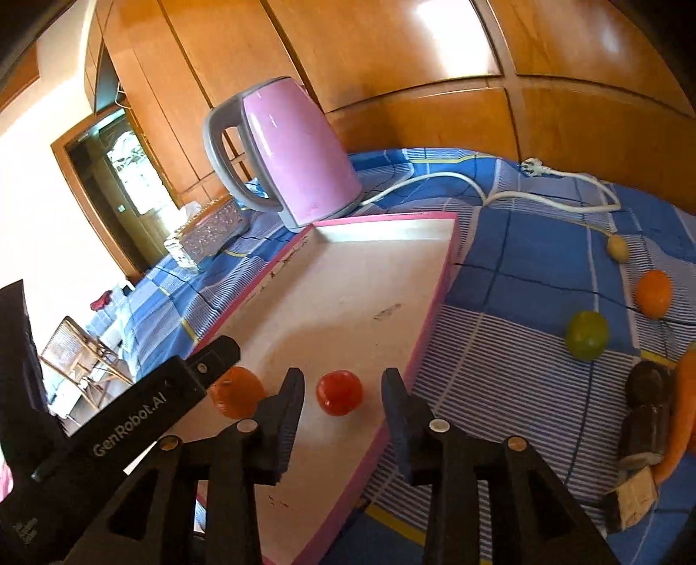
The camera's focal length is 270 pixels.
In terms of depth, which comes first from the camera: the surface at (441, 280) or the small round red-orange fruit @ (339, 392)? The small round red-orange fruit @ (339, 392) is nearer.
How far into the scene is the surface at (360, 320), counting from the camera? Answer in cm. Somewhere near 21.6 cm.
Length of the straight line joining the surface at (339, 85) and the small round red-orange fruit @ (339, 392)? Answer in cm. They're about 53.8 cm apart.
